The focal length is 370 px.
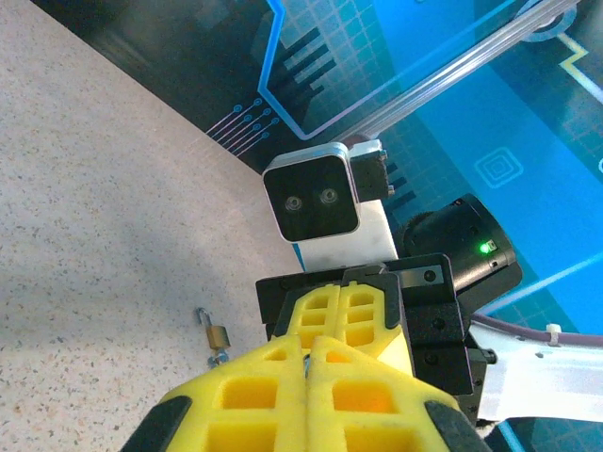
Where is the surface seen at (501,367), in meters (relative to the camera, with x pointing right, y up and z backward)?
(0.141, -0.100, -0.256)

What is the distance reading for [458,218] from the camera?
244mm

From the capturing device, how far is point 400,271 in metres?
0.19

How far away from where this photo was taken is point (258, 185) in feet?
2.90

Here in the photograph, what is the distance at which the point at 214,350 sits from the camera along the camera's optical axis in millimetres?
402

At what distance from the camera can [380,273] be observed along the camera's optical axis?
0.554 feet

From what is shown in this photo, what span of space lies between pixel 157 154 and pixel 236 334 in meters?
0.28

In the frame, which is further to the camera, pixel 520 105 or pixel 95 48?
pixel 520 105

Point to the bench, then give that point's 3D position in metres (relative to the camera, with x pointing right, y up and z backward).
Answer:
[94, 235], at (-0.193, -0.010, -0.340)

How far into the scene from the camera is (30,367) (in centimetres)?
23.2

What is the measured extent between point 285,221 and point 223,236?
40.5cm

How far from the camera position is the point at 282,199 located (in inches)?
7.07

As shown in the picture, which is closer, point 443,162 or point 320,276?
point 320,276

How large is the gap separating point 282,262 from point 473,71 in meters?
0.64

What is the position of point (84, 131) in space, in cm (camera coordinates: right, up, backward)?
(-24.4, 10.6, -40.9)

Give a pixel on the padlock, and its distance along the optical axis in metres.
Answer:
(218,335), 0.408 metres

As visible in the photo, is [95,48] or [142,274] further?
[95,48]

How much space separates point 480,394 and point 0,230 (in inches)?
14.30

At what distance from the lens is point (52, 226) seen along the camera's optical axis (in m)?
0.30
